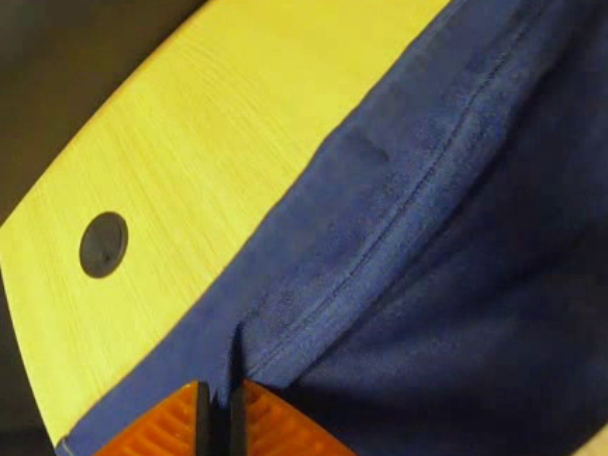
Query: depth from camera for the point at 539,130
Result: 15.9 cm
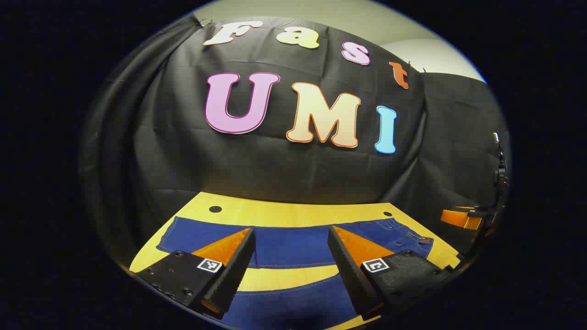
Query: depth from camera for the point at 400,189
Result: 79.8 cm
